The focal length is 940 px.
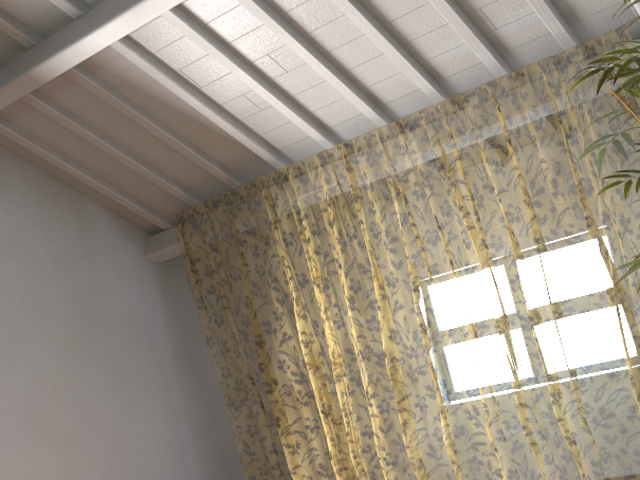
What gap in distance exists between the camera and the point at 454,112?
14.1 meters

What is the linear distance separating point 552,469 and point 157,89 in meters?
9.24

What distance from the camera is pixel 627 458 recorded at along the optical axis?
1251 cm

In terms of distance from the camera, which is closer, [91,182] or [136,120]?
[136,120]

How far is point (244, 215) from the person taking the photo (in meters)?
16.9

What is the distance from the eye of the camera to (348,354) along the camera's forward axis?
52.4 ft

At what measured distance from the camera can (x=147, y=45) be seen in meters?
5.70

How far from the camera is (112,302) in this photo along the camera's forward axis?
705 centimetres

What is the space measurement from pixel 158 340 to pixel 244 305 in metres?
10.2

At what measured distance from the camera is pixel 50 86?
238 inches

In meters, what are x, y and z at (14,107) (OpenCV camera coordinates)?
(-2.04, -0.89, 6.25)

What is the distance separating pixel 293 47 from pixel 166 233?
2378 mm

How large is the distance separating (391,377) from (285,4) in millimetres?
18108

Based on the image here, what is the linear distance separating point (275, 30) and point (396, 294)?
32.6ft

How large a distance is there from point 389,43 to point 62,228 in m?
2.84

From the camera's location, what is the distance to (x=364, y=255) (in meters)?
15.7

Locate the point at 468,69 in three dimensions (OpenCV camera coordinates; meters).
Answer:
(0.90, -1.04, 5.83)

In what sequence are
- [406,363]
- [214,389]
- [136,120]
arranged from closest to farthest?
[136,120], [214,389], [406,363]

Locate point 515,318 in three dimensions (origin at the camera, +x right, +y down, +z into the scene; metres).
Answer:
(2.86, 1.16, 13.82)

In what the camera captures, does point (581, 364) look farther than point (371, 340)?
No

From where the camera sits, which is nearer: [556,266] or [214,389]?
[214,389]

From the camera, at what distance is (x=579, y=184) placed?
18.1m

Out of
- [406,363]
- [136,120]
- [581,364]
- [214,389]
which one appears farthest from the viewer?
[406,363]
